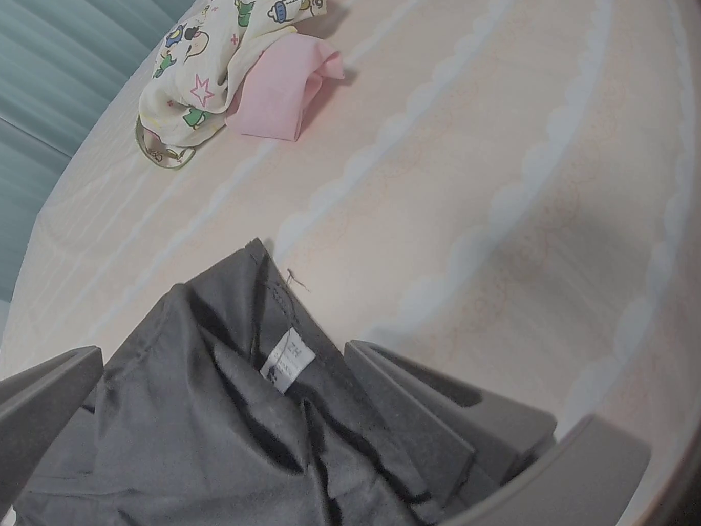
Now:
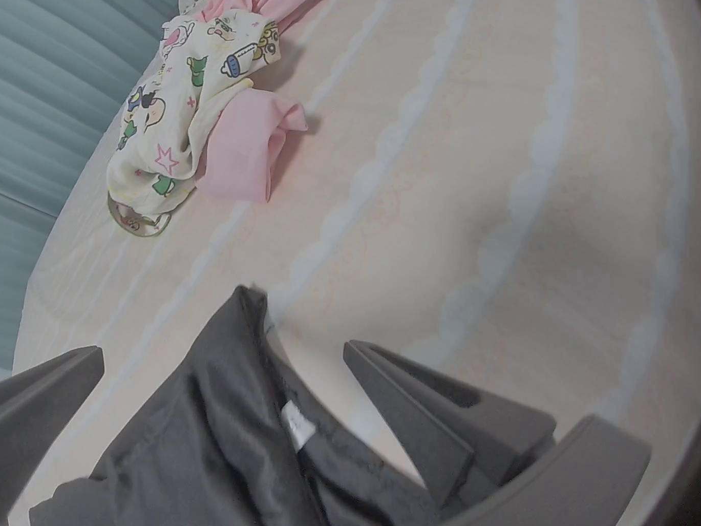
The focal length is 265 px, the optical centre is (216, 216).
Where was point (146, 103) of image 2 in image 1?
[189, 36]
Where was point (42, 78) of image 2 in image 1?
[73, 16]
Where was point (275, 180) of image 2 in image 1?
[306, 121]
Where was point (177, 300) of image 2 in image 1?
[193, 227]
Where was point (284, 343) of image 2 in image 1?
[294, 268]
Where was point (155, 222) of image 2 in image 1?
[179, 155]
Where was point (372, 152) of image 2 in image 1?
[402, 107]
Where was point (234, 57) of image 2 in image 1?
[282, 4]
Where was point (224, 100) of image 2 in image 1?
[267, 41]
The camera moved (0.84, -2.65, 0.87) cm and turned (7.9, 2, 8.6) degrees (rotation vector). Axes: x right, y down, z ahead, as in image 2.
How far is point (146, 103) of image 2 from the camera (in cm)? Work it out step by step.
In image 1: (189, 36)
Lens distortion: too large to triangulate
Depth by eye ≈ 22.5 cm
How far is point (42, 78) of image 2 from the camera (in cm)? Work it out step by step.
In image 1: (73, 16)
Lens distortion: too large to triangulate
Depth by eye ≈ 114.7 cm
